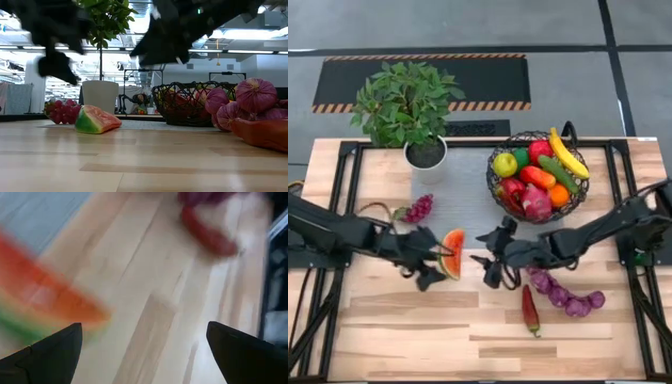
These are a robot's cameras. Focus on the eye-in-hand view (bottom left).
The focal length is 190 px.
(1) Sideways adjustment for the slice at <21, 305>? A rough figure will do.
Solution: Left: 0.11 m.
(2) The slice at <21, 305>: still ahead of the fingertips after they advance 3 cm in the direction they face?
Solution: Yep.
